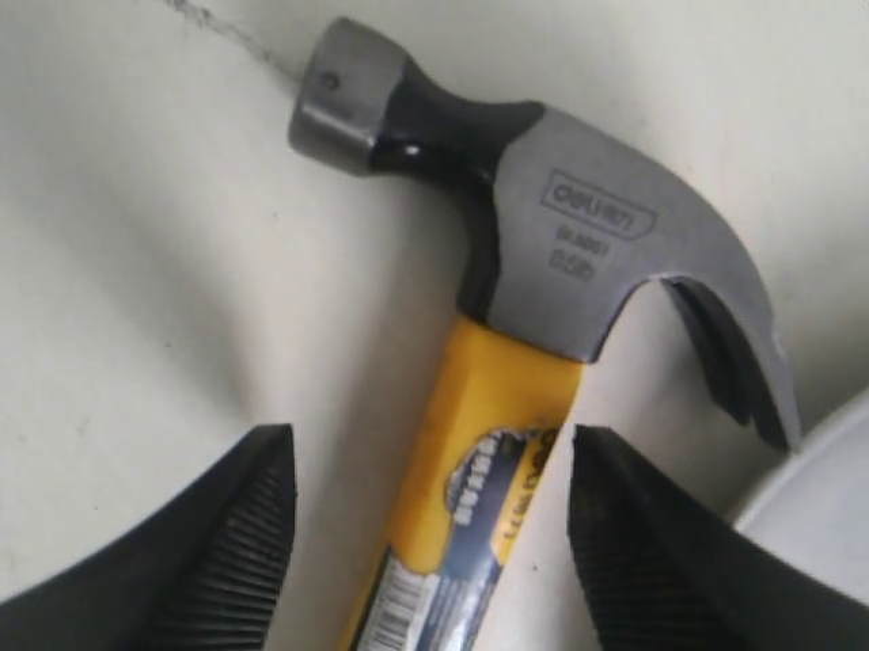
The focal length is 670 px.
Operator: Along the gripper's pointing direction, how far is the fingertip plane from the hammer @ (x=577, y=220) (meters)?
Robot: About 0.008 m
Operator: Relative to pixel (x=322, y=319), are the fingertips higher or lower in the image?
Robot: Lower
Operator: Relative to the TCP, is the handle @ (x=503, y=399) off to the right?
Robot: Yep
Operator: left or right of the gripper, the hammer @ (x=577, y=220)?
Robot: Right
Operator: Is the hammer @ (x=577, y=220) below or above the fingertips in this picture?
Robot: Above
